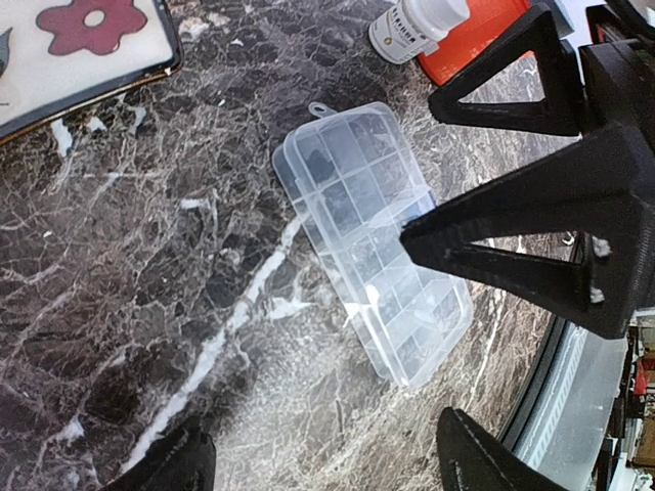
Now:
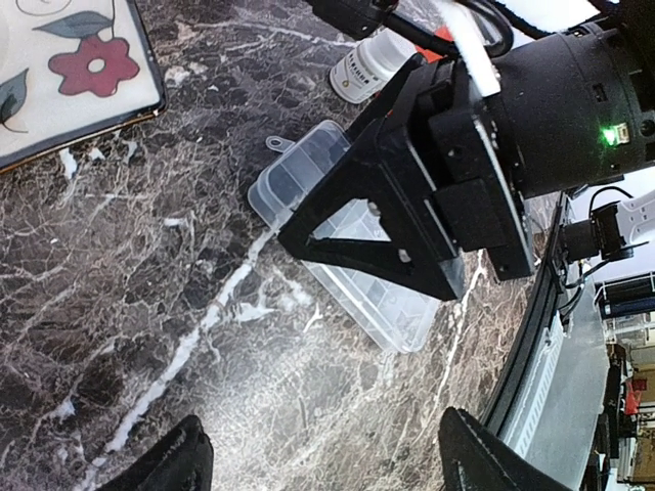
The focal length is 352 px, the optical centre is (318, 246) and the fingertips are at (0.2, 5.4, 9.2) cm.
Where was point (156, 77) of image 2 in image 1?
[167, 28]
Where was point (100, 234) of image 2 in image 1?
[103, 223]
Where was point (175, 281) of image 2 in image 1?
[195, 276]
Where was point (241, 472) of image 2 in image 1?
[271, 483]
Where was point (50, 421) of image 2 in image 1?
[57, 444]
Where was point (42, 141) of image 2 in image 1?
[28, 113]
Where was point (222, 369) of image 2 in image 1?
[252, 375]
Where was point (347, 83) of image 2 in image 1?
[390, 40]
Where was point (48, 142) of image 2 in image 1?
[36, 114]
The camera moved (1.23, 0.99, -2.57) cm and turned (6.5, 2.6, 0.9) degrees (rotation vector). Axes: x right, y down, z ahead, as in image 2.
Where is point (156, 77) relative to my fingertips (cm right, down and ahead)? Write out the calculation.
Match in image 1: (167, 28)
Lens distortion: too large to triangulate
Depth ≈ 13.6 cm
Right of the camera ≈ -7.4 cm
Down from the camera ≈ -7.8 cm
From the fingertips = (right, down, depth) − fingertips = (-7.4, -7.8, 13.6) − (0.2, 5.4, 9.2) = (-7.6, -13.2, 4.4) cm
Between the fingers? no
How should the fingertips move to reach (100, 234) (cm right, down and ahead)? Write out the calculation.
Match in image 1: (103, 223)
Lens distortion: large, but it has little effect on this depth
Without the rotation = (103, 223) rotated by (-6.5, -2.6, -0.9) degrees = (80, 267)
Disparity in y = 267 − 234 = 33 px
Pixels from centre = 267 − 246 = 21 px
Depth = (focal length × move down − pixels from centre × move ahead) ÷ disparity = (352 × 0.99 − 21 × (-2.57)) ÷ 33 = (348.48 − (-53.97)) ÷ 33 = 402.45 ÷ 33 = 12.2 cm
Right of the camera ≈ -8.7 cm
Down from the camera ≈ -0.5 cm
From the fingertips = (right, down, depth) − fingertips = (-8.7, -0.5, 12.2) − (0.2, 5.4, 9.2) = (-8.9, -5.9, 3.0) cm
Between the fingers? no
